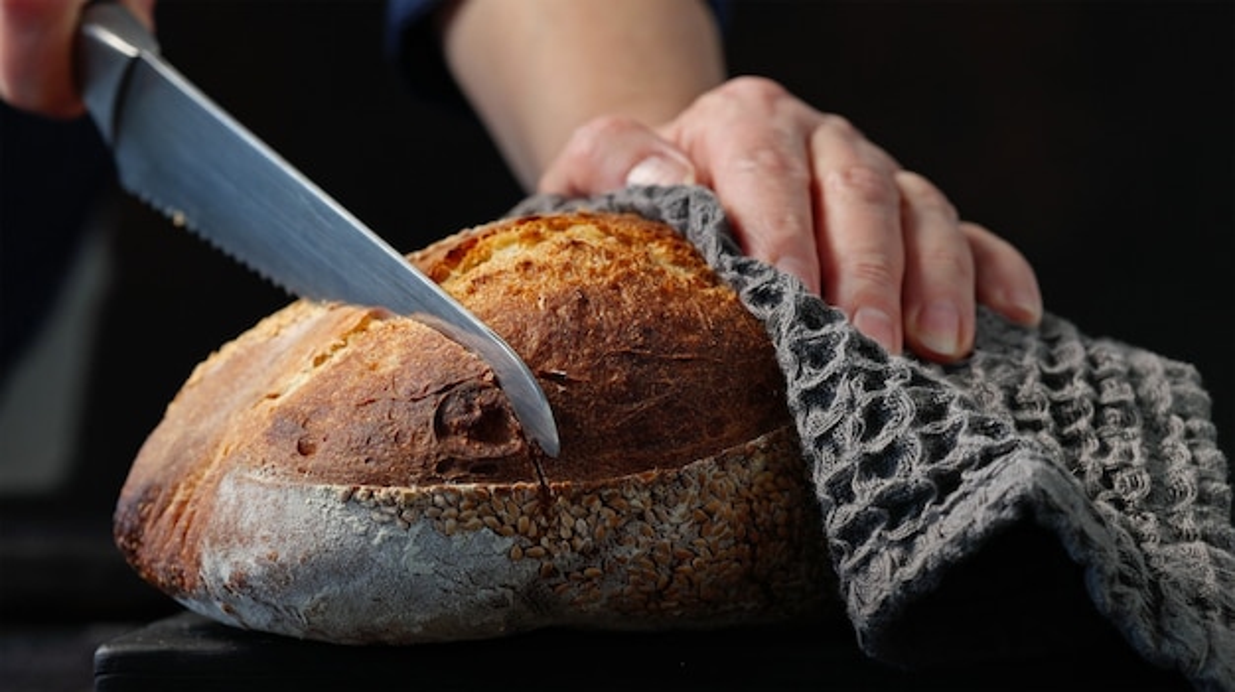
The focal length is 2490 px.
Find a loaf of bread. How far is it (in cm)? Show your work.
Location: (452, 474)
Opposite edges: (121, 497), (790, 426)
Size in pixels = √((790 − 121)² + (497 − 426)²) = 673 px
Physical size ≈ 22.0 cm
Distance = focal length × physical size ÷ size in pixels = 2490 × 22.0 ÷ 673 = 81.4 cm
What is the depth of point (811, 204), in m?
0.935
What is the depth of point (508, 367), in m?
0.797
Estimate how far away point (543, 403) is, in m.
0.788
